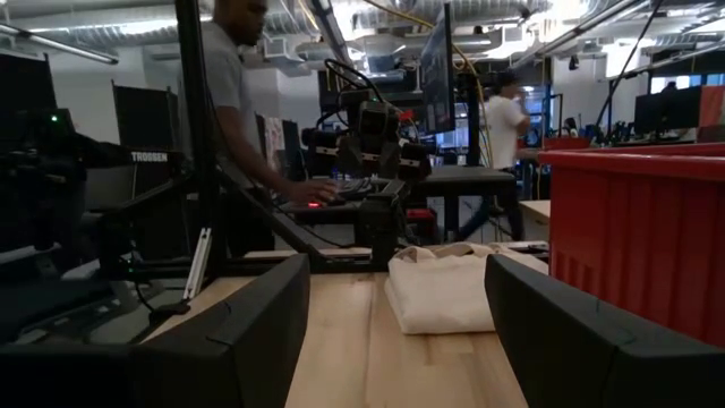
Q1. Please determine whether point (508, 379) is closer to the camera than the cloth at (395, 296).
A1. Yep.

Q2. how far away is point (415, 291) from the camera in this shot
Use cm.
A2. 56.7 cm.

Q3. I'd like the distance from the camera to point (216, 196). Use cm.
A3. 74.8 cm.

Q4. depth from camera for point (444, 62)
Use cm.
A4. 112.9 cm.

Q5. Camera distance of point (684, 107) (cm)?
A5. 346.0 cm.

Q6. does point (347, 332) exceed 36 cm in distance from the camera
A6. Yep.

